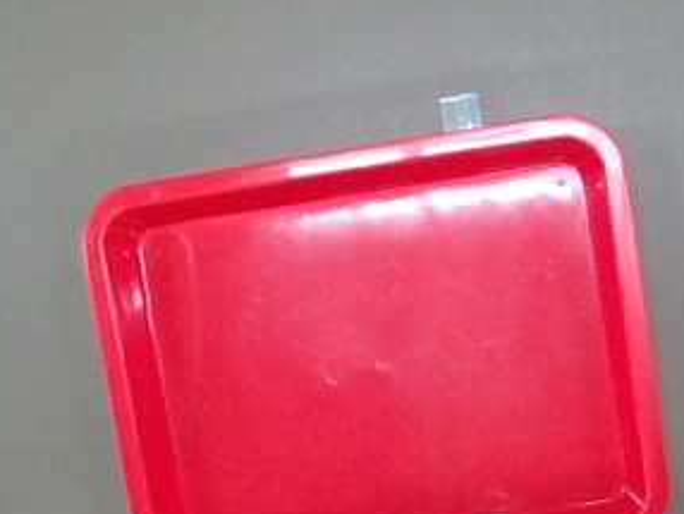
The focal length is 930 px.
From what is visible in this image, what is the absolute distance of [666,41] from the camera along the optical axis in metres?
0.564

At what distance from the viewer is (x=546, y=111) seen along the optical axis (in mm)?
577

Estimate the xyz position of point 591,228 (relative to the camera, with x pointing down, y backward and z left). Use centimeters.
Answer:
(-1.8, -56.7, -15.5)

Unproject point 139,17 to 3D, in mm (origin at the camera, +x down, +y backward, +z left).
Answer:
(-148, -626, 123)

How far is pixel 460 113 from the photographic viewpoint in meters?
0.587

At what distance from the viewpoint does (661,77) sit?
1.850 feet

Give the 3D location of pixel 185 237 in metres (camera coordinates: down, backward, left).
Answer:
(-0.011, -0.614, 0.097)

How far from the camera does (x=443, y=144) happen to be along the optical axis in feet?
1.851

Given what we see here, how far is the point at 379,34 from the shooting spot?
0.597 m

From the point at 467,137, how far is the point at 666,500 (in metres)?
0.250

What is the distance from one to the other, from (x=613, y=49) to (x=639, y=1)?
3.3 centimetres

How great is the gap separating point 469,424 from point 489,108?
0.650 feet

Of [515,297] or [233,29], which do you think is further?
[233,29]

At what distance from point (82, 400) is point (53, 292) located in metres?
0.072

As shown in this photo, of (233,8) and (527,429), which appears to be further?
(233,8)

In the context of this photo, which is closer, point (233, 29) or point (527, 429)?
point (527, 429)

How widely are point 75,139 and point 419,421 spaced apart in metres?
0.284

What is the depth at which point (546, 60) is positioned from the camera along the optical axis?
0.577 m

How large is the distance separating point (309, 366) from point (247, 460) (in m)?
0.074

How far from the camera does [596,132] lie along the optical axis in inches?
21.50

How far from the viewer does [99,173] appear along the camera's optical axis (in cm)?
62.9
